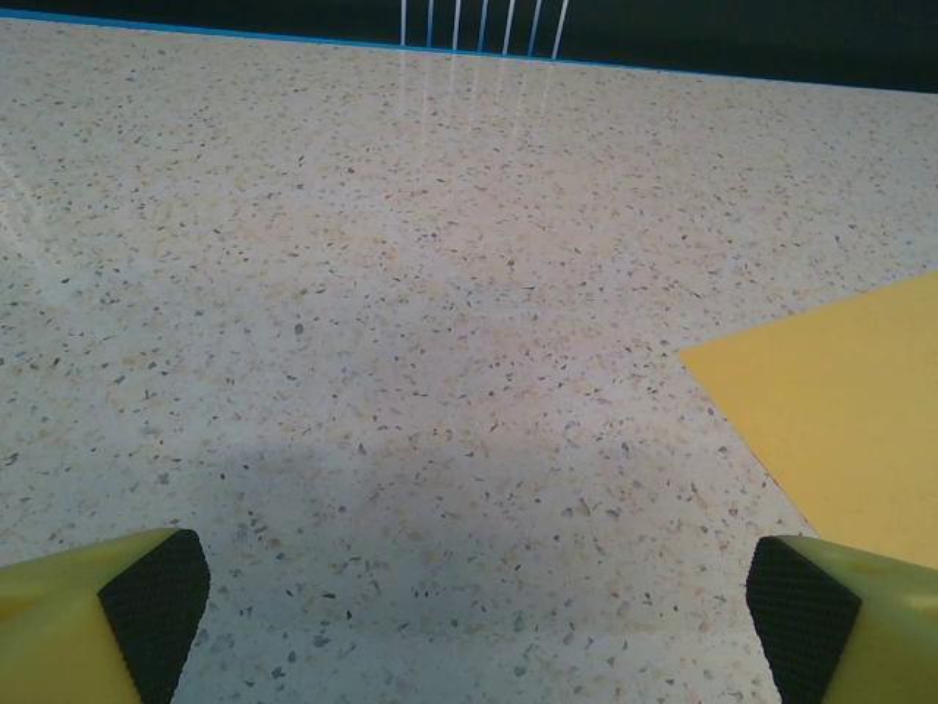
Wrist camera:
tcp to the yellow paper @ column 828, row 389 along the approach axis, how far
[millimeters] Approximately 130 millimeters.
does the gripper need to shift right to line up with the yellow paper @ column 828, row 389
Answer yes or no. Yes.
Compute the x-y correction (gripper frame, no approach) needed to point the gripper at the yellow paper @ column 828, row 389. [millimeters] 140 millimeters right, then 44 millimeters down.
